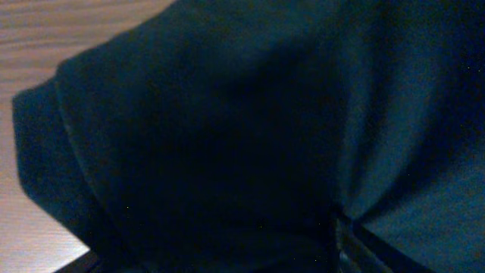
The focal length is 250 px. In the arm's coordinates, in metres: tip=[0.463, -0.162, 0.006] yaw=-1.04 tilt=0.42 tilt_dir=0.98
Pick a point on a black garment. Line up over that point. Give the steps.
Black garment: pixel (256, 112)
Going straight down, the gripper lands at: (251, 201)
Error right in the image: about 0.001 m
Error up in the image: about 0.043 m
Image right, in the arm's axes = (cos(yaw), sin(yaw)) = (cos(-1.04), sin(-1.04)) = (0.506, -0.862)
Image up, in the arm's axes = (-sin(yaw), cos(yaw)) = (0.862, 0.506)
Move = error right * image right + error up * image up = 0.001 * (0.506, -0.862) + 0.043 * (0.862, 0.506) = (0.038, 0.021) m
New position = tip + move = (0.463, -0.162) + (0.038, 0.021) = (0.501, -0.141) m
Length of the move = sqrt(0.038^2 + 0.021^2) = 0.043 m
Lined up to begin with (within 0.02 m)? 0.043 >= 0.02, so no
